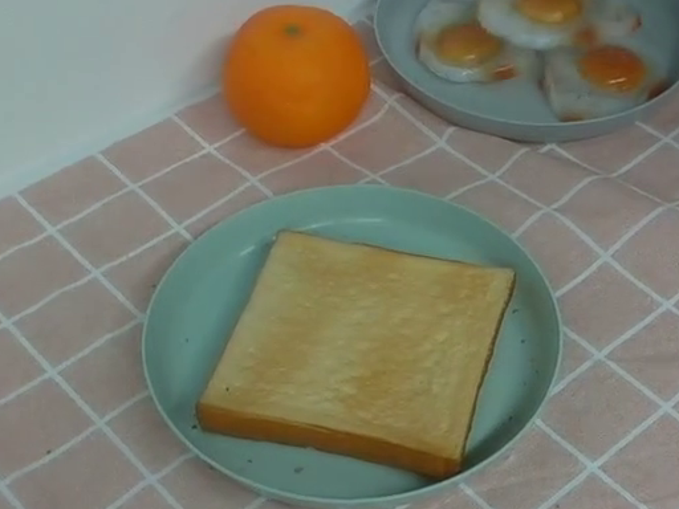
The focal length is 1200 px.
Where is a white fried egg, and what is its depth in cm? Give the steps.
Pixel: (602, 80)
Edge pixels: (542, 86), (662, 75)
Apparent size = √((662 − 542)² + (86 − 75)²) = 121 px
Real size ≈ 7.0 cm
Distance = focal length × real size / apparent size = 1200 × 7.0 / 121 = 69.4 cm
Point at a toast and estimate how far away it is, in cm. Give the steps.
Pixel: (354, 361)
Edge pixels: (237, 325), (484, 377)
Apparent size = √((484 − 237)² + (377 − 325)²) = 252 px
Real size ≈ 11.8 cm
Distance = focal length × real size / apparent size = 1200 × 11.8 / 252 = 56.2 cm
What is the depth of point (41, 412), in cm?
55.3
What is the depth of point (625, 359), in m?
0.578
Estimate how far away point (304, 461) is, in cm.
53.2
